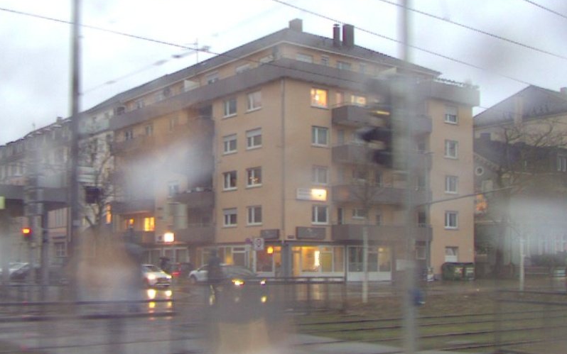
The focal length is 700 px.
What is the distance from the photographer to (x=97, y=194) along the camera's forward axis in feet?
49.6

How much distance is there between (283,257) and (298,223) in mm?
3322

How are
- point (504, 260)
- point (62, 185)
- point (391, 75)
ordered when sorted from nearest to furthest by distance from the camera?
1. point (391, 75)
2. point (62, 185)
3. point (504, 260)

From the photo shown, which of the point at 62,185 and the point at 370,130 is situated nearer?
the point at 370,130

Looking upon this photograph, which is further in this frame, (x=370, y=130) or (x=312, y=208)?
(x=312, y=208)

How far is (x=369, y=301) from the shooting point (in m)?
23.2

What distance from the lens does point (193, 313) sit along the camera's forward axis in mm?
15680

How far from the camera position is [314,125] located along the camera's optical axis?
175ft

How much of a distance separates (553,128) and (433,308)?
64531mm

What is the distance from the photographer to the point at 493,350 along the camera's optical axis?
10.8 metres

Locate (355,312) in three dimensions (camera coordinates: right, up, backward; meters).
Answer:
(1.79, -3.36, -18.61)

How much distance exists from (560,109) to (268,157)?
4034cm

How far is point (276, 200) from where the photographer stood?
5077cm

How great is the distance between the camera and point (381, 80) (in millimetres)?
8751

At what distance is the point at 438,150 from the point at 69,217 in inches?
1919

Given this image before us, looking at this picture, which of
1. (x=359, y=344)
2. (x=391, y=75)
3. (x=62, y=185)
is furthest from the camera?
(x=62, y=185)

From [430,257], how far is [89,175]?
46.8m

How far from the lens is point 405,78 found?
8.92m

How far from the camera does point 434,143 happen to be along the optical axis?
2380 inches

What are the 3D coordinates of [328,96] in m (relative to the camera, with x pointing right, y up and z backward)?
(3.10, 5.70, -54.46)

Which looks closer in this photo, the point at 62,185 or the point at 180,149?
the point at 62,185

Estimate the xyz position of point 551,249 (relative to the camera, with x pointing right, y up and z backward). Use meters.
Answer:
(22.39, -6.20, -66.30)

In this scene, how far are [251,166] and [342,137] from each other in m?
7.20
